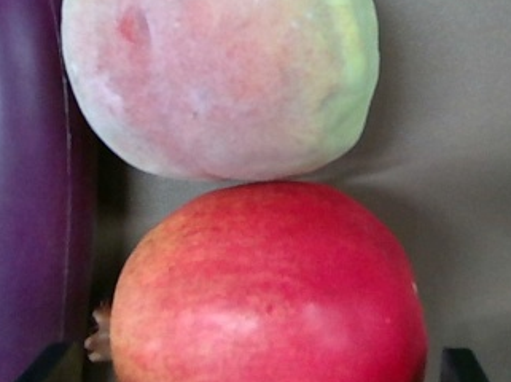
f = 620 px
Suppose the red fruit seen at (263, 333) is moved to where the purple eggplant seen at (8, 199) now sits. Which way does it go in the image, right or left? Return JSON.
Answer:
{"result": "left"}
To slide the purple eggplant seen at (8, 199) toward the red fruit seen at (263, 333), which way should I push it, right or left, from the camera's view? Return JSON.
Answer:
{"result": "right"}
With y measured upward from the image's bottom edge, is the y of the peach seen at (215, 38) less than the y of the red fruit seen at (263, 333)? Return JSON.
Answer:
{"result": "no"}
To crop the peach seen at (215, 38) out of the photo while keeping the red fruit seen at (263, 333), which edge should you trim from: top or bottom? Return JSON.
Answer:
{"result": "top"}
